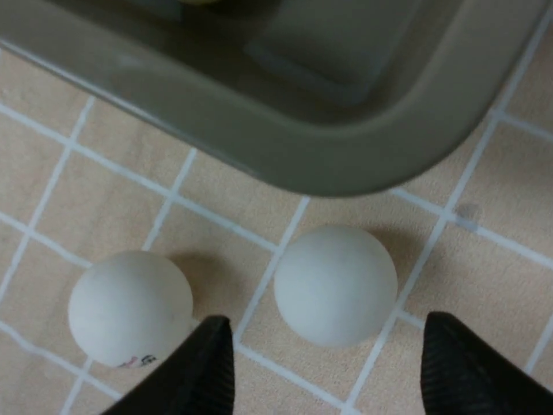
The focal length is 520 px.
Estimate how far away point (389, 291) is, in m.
0.16
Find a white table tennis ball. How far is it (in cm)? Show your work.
Position in the image: (336, 272)
Edges: (274, 286), (397, 286)
Apparent span = 397 - 274 = 123 px
Actual span ≈ 3.9 cm
Depth = focal length * actual span / apparent span = 520 * 3.9 / 123 = 16.5 cm
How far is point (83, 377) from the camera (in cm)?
20.5
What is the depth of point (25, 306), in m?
0.21
